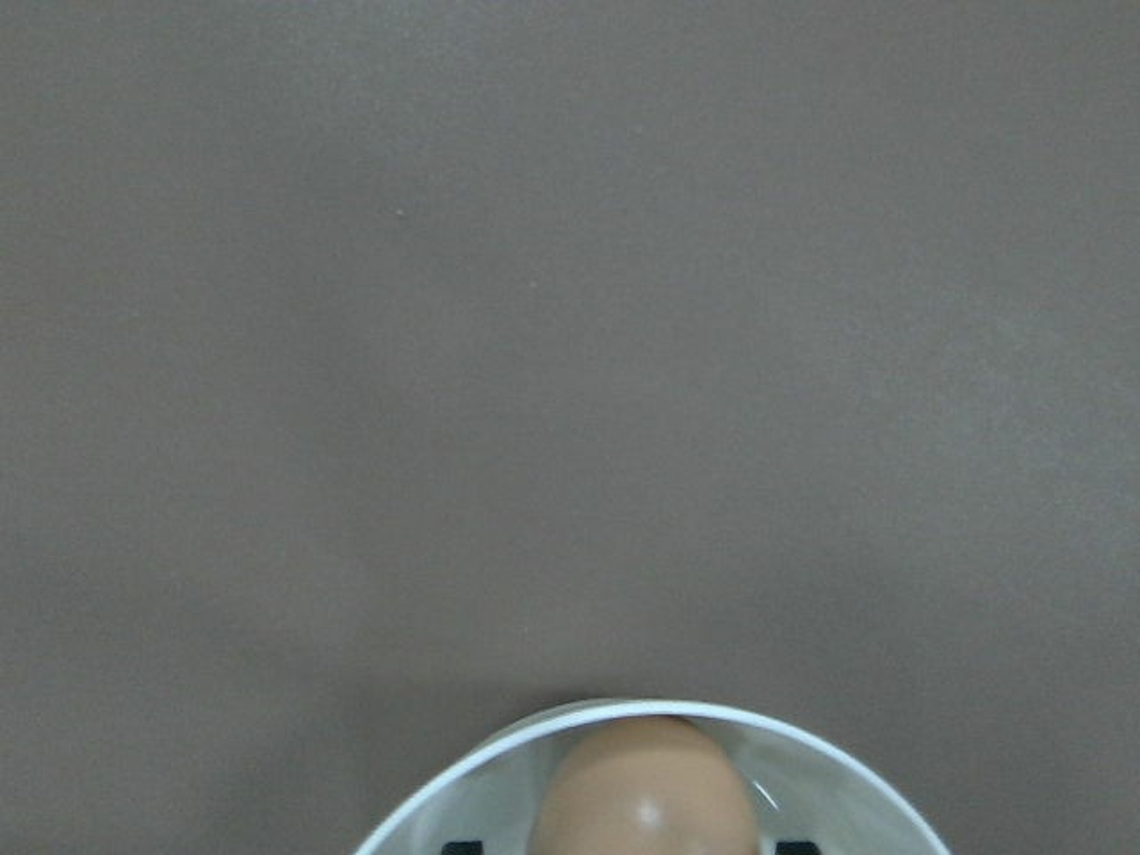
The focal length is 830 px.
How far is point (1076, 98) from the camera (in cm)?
19.4
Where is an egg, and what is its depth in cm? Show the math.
Pixel: (645, 802)
Opposite edges: (549, 786), (745, 786)
Size in the image = 745 − 549 = 196 px
Physical size ≈ 3.4 cm
Depth = focal length × physical size ÷ size in the image = 830 × 3.4 ÷ 196 = 14.4 cm
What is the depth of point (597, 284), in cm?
18.0
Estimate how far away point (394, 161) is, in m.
0.177
